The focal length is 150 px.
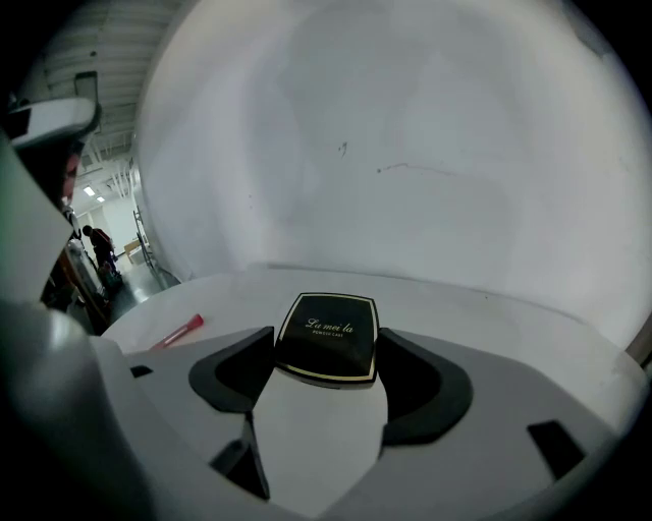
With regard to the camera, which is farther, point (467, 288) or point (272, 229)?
point (272, 229)

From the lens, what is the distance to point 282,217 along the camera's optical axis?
0.321 meters

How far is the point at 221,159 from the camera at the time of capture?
326mm

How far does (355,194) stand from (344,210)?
32mm

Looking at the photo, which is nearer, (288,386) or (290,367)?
(290,367)

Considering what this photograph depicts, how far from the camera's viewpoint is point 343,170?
8.87 inches

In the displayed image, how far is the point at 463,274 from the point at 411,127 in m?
0.240

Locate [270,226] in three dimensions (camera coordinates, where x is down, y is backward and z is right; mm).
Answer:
(-73, -349, -135)

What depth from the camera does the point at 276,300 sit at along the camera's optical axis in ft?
0.814

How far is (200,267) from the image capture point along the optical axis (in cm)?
76.2

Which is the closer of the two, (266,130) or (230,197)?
(266,130)

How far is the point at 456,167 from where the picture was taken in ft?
0.502

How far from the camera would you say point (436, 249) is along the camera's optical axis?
21.6cm

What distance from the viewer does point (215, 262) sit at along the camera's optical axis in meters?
0.602

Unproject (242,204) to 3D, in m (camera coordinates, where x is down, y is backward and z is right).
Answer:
(-0.138, -0.360, -0.219)

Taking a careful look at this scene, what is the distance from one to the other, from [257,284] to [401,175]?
313 millimetres

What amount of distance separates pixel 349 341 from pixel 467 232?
23.0 centimetres
